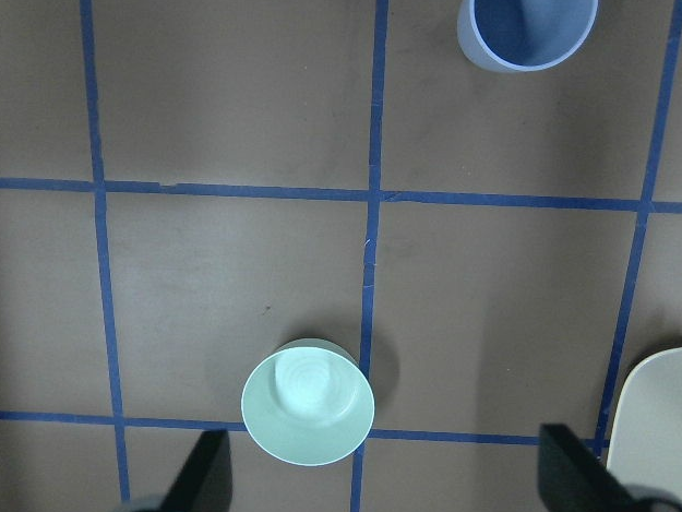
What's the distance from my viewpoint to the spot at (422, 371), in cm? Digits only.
48.6
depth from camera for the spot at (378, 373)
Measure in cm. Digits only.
48.9
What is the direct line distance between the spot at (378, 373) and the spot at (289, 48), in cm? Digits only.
30.5
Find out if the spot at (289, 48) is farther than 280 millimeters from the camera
Yes.
